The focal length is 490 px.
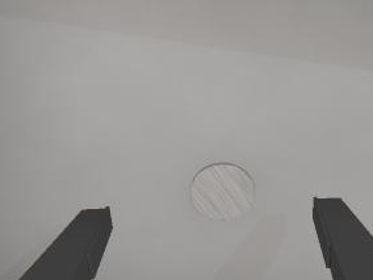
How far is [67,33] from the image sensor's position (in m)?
0.164

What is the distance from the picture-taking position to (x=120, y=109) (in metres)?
0.175

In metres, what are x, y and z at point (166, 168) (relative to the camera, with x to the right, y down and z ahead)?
(-0.007, 0.010, 0.183)

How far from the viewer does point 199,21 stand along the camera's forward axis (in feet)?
0.522

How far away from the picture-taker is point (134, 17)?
0.160 m

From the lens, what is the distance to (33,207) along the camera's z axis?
19.5 cm

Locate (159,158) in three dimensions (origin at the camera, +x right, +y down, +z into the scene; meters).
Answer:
(-0.010, 0.006, 0.182)

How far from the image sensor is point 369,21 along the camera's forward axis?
15.4 cm

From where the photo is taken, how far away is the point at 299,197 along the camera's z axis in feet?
0.605

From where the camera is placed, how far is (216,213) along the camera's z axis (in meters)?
0.188
